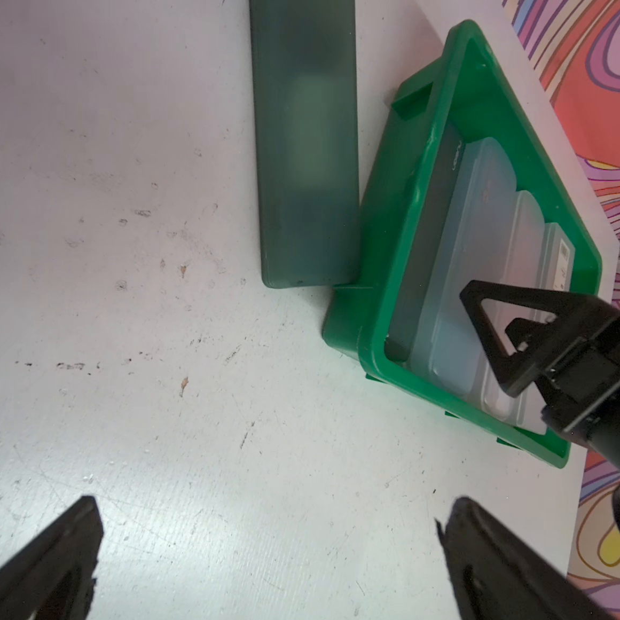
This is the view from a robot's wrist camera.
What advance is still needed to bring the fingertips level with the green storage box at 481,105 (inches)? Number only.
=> 10.9
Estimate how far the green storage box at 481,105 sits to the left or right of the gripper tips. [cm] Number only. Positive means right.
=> 17.5
